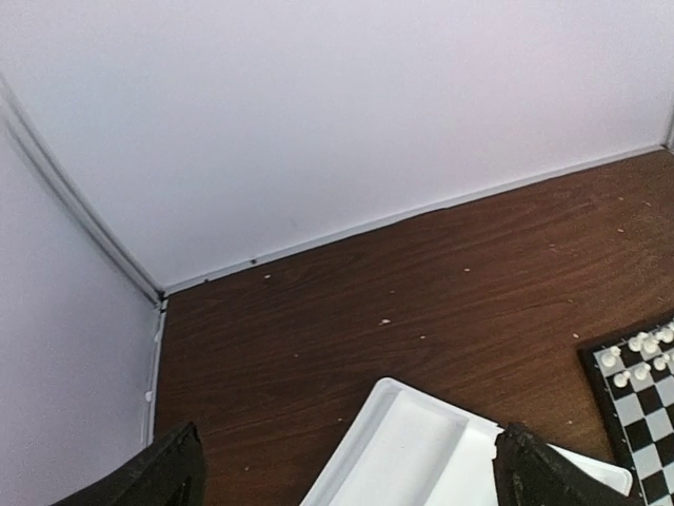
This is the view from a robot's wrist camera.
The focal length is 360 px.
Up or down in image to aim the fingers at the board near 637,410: down
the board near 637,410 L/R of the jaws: right
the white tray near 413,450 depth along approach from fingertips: 16.6 centimeters
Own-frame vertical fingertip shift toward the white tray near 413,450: down
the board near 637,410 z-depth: 27.8 centimeters
